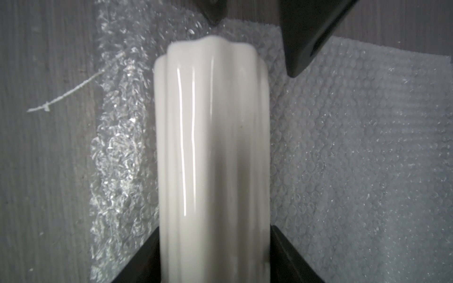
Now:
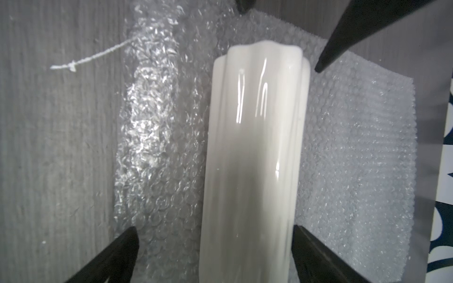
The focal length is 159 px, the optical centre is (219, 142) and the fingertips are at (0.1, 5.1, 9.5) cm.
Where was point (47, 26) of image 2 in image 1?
[22, 75]
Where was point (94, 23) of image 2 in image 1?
[63, 64]
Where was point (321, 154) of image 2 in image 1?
[325, 161]
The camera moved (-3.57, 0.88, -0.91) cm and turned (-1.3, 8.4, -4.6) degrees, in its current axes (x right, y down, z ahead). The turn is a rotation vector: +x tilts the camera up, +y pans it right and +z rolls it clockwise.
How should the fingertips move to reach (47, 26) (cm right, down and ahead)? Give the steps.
Match in image 1: (22, 75)
Lens distortion: small
Corrected for the turn = (22, 75) rotated by (1.3, -8.4, 4.6) degrees = (-46, 34)
Shift in x = -46 - 47 = -93 px
Pixels from centre = -46 - 219 = -265 px
Depth = (focal length * move right - pixels from centre * move ahead) / shift = (159 * (-3.57) - (-265) * (-0.91)) / (-93) = (-567.63 - 241.15) / (-93) = -808.78 / (-93) = 8.7 cm
Right of the camera ~ -9.5 cm
Down from the camera ~ -6.0 cm
From the fingertips = (right, down, depth) - fingertips = (-9.5, -6.0, 8.7) - (0.1, 5.1, 9.5) = (-9.6, -11.1, -0.8) cm
Would closing now pinch that exact spot? no
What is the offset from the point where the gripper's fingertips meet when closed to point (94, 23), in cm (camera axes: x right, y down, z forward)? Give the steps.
Match in image 1: (63, 64)
Lens distortion: small
Corrected for the turn = (63, 64) rotated by (1.3, -8.4, 4.6) degrees = (15, 29)
Shift in x = 15 - 94 = -79 px
Pixels from centre = 15 - 219 = -204 px
Depth = (focal length * move right - pixels from centre * move ahead) / shift = (159 * (-3.57) - (-204) * (-0.91)) / (-79) = (-567.63 - 185.64) / (-79) = -753.27 / (-79) = 9.5 cm
Right of the camera ~ -7.5 cm
Down from the camera ~ -6.7 cm
From the fingertips = (right, down, depth) - fingertips = (-7.5, -6.7, 9.5) - (0.1, 5.1, 9.5) = (-7.6, -11.8, 0.0) cm
Would closing now pinch that exact spot? no
